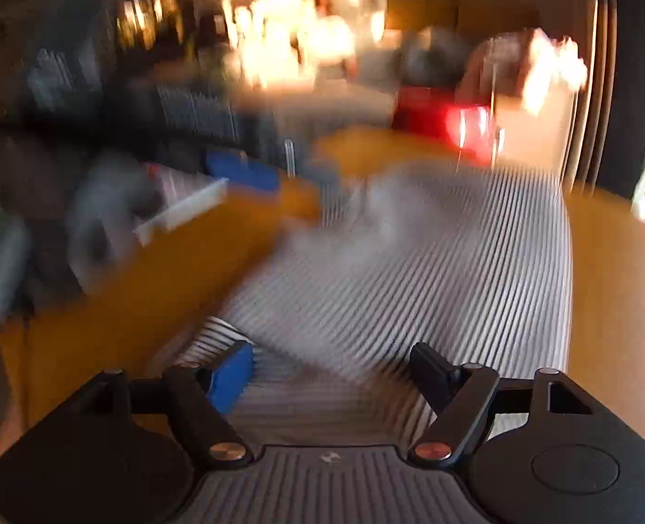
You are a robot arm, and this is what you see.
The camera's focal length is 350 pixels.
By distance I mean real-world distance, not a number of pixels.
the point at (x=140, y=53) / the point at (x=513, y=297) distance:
114.0 inches
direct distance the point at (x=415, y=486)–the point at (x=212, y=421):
1.7 inches
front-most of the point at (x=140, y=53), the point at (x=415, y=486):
The point at (x=415, y=486)
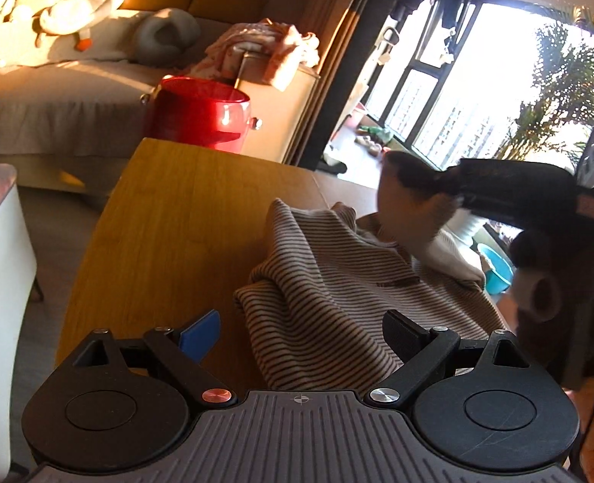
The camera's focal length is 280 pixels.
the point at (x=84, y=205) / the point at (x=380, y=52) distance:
75.4 inches
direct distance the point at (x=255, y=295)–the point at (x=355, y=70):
56.9 inches
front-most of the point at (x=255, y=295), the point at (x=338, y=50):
The point at (x=255, y=295)
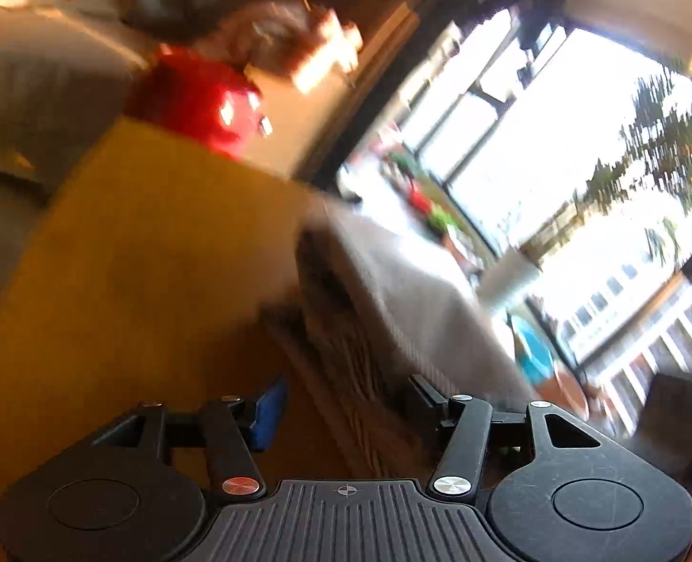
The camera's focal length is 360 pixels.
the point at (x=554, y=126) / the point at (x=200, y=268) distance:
117.0 inches
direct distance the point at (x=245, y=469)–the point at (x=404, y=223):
96.3 inches
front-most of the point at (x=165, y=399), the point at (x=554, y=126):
The point at (x=165, y=399)
